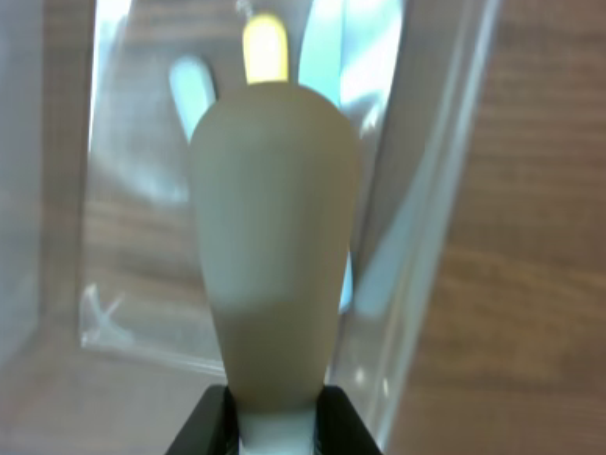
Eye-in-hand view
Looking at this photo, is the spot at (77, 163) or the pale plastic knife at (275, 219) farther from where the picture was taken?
spot at (77, 163)
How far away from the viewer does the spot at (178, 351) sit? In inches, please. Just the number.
12.1
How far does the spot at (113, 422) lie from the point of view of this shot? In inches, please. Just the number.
12.7
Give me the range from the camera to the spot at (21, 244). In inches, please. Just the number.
11.6
